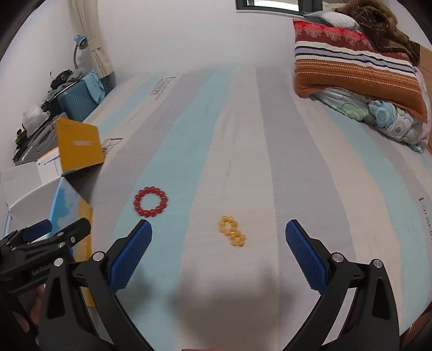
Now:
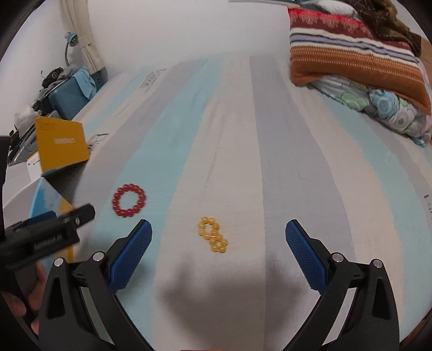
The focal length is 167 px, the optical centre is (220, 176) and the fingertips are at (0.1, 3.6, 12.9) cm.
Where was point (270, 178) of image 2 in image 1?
[279, 182]
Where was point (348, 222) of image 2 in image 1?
[348, 223]
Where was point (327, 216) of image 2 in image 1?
[328, 215]
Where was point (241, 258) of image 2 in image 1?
[257, 251]
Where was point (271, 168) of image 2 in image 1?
[280, 173]
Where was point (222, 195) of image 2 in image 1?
[239, 197]
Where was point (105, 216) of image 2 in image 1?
[126, 216]
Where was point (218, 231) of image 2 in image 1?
[237, 228]
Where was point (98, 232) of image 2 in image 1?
[120, 231]
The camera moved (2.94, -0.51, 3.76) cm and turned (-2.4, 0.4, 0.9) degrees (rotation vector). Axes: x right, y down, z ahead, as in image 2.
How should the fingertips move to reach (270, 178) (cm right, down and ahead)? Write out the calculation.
Same point in image 1: (279, 182)
Lens distortion: small
Without the rotation = (279, 182) rotated by (2.4, -0.4, -0.9) degrees = (278, 174)
Shift in x = 278 - 270 = 8 px, too small to triangulate
Estimated depth ≈ 28.7 cm
Right of the camera ≈ 8.9 cm
Down from the camera ≈ 0.4 cm
From the fingertips = (right, down, depth) - fingertips = (8.9, 0.4, 28.7) - (0.1, 3.6, 12.9) = (8.8, -3.2, 15.8) cm
Is that point where the fingertips would close? no
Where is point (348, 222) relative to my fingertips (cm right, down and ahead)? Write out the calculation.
Same point in image 1: (348, 223)
Lens distortion: too large to triangulate
Estimated depth ≈ 21.0 cm
Right of the camera ≈ 21.5 cm
Down from the camera ≈ 7.8 cm
From the fingertips = (right, down, depth) - fingertips = (21.5, 7.8, 21.0) - (0.1, 3.6, 12.9) = (21.4, 4.2, 8.1) cm
Is that point where the fingertips would close? no
